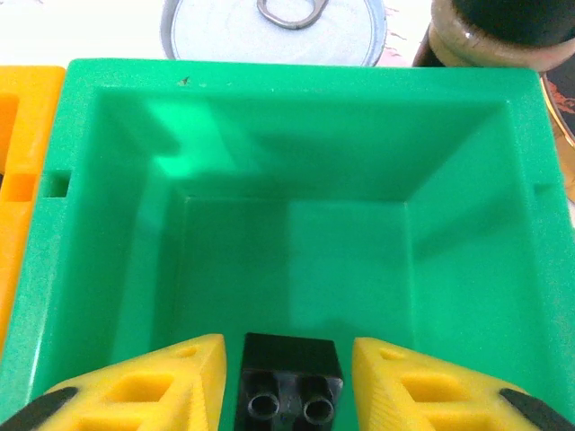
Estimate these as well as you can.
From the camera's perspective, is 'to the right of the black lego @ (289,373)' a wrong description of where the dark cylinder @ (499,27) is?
no

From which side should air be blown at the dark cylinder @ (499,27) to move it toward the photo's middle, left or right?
right

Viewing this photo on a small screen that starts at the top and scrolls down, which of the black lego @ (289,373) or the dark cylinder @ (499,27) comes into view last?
the black lego

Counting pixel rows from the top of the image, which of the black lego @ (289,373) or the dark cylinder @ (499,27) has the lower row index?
the dark cylinder

